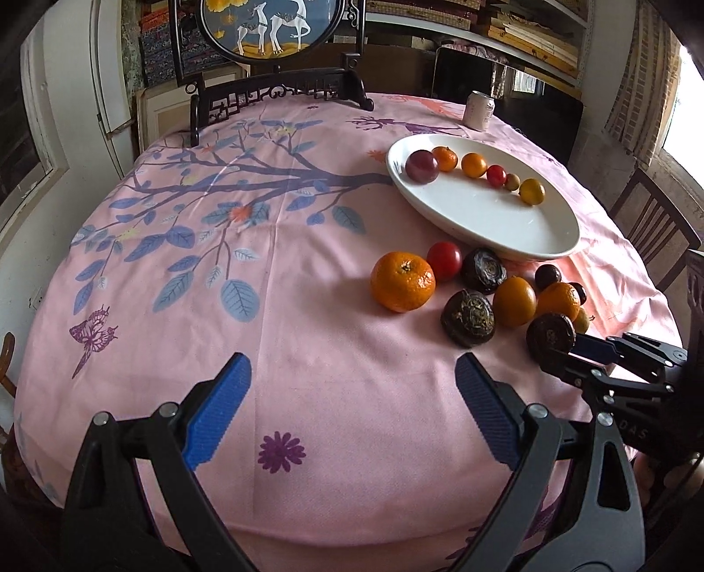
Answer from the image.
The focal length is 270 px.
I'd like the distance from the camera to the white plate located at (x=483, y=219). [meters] 0.27m
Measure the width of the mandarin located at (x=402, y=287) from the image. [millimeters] 46mm
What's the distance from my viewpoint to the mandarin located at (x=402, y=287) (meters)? 0.18m
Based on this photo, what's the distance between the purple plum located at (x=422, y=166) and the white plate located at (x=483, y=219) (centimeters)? 9cm
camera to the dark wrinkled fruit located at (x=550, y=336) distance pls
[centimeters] 16cm
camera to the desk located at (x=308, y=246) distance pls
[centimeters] 23cm
